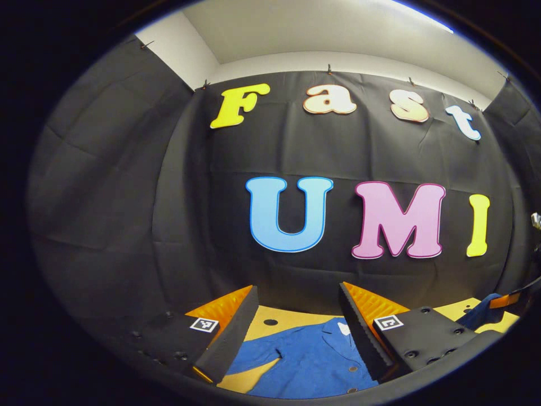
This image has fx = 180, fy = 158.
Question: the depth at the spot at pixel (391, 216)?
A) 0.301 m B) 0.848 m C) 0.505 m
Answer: C)

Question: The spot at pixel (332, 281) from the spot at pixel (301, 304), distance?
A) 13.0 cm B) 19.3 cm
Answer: B)

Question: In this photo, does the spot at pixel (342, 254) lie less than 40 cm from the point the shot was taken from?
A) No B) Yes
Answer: A)

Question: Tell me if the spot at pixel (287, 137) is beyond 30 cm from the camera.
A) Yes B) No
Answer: A)

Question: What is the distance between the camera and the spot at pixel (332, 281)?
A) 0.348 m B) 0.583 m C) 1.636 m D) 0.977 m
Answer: B)

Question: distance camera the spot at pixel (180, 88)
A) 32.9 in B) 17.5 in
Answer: A)

